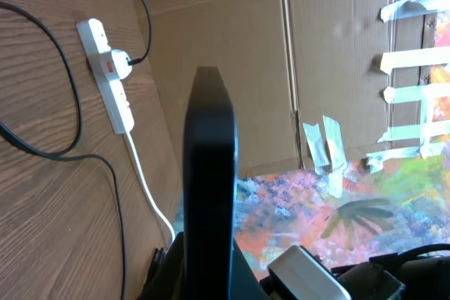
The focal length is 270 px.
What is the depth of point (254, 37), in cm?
82.3
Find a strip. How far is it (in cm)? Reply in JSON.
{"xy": [437, 55], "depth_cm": 81.7}
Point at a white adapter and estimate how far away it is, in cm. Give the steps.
Position in the image: (107, 61)
Opposite edges: (94, 18), (133, 125)
Apparent size = sqrt((133 - 94)^2 + (125 - 18)^2) = 114 px
Physical size: about 20.4 cm
Depth = focal length * physical size / apparent size = 270 * 20.4 / 114 = 48.3 cm
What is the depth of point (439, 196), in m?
1.004
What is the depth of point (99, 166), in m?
0.449
